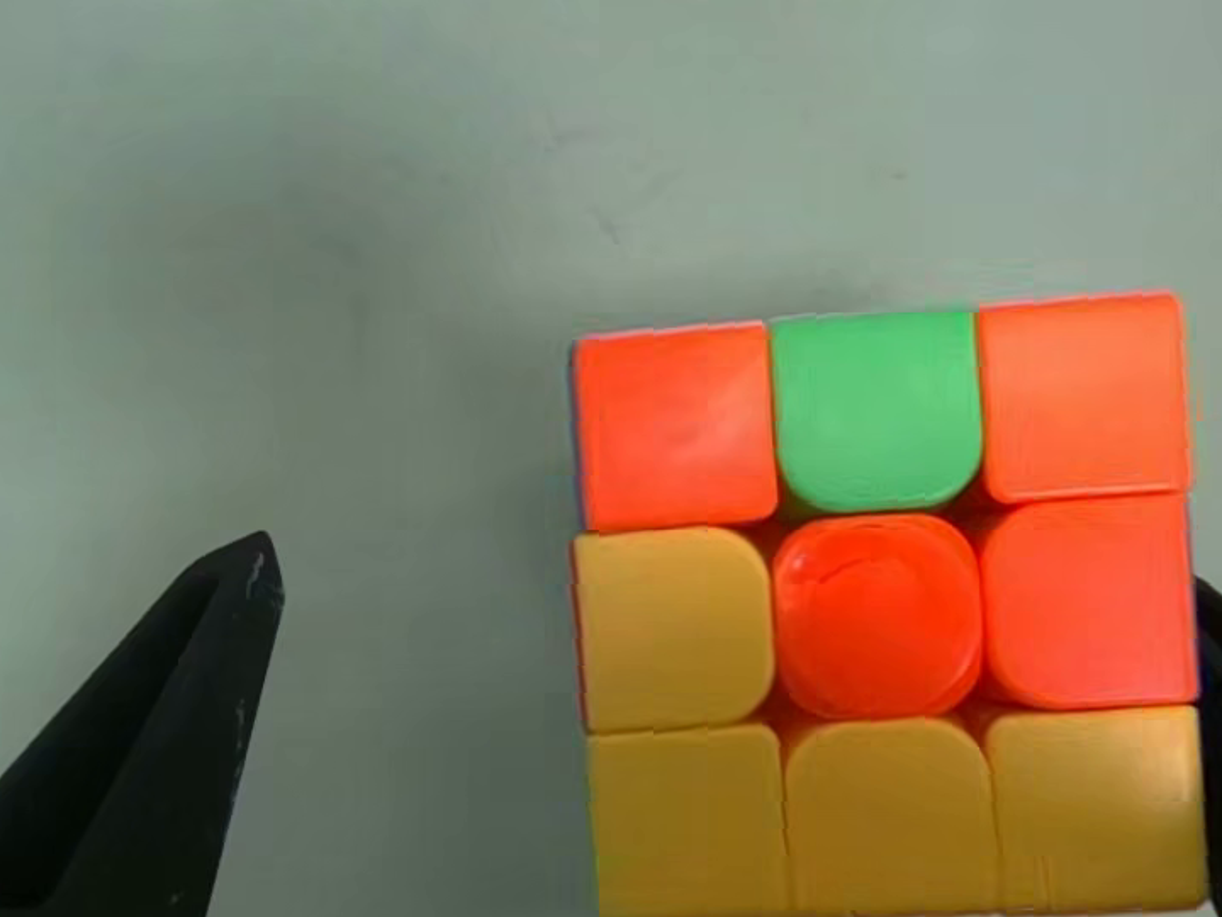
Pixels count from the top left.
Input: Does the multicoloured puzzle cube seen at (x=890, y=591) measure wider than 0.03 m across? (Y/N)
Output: Y
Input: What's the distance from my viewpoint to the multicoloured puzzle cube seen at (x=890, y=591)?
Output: about 9.7 cm
